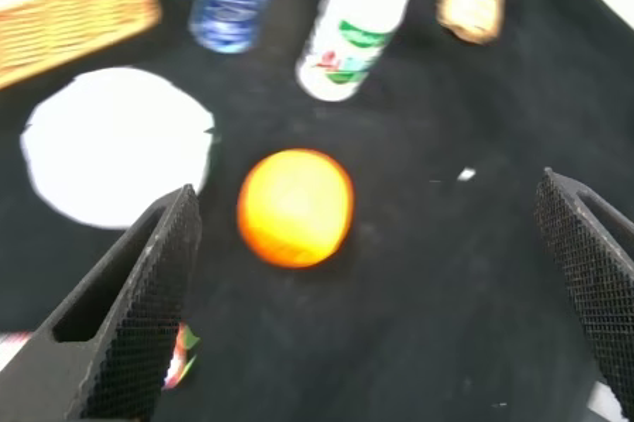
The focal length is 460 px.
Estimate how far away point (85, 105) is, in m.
0.28
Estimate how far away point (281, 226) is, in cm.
27.4
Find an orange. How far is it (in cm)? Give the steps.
Pixel: (297, 198)
Edge pixels: (295, 150), (295, 267)
Size in the image = 267 − 150 = 117 px
Real size ≈ 7.5 cm
Distance = focal length × real size / size in the image = 460 × 7.5 / 117 = 29.5 cm
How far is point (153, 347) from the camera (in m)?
0.09
